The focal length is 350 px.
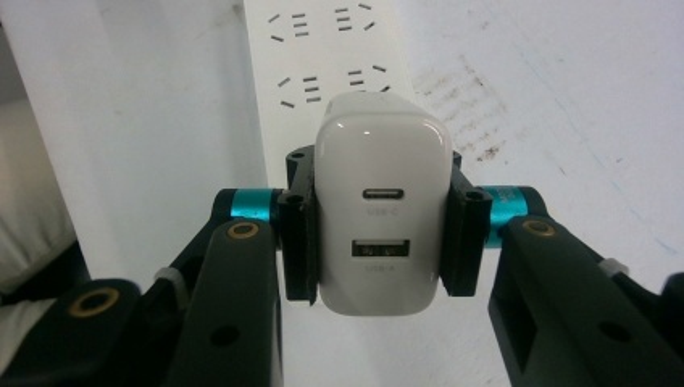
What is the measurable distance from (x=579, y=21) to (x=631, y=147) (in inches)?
3.78

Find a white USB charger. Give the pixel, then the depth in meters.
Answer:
[383, 218], 0.084 meters

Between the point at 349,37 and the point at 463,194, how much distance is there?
0.492 feet

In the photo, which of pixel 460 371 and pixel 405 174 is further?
pixel 460 371

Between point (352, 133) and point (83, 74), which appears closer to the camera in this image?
point (352, 133)

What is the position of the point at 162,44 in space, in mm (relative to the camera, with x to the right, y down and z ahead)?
(-117, -97, 228)

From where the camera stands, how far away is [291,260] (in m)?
0.082

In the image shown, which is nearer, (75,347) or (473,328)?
(75,347)

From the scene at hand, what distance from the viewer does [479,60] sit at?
0.234 meters

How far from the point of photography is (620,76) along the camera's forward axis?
23.5 cm

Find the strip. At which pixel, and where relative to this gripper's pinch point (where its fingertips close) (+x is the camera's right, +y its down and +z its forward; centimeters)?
(323, 55), offset (-1.9, -8.4, 8.4)

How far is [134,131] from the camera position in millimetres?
213

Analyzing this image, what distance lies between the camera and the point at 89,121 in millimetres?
213

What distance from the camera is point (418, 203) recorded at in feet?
0.275

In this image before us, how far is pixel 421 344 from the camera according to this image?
0.189m

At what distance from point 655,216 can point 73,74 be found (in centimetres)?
37.2

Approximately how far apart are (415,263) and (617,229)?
18.8 centimetres

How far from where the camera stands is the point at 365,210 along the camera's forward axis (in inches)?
3.28

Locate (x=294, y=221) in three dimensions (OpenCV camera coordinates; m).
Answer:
(-0.011, 0.006, 0.079)
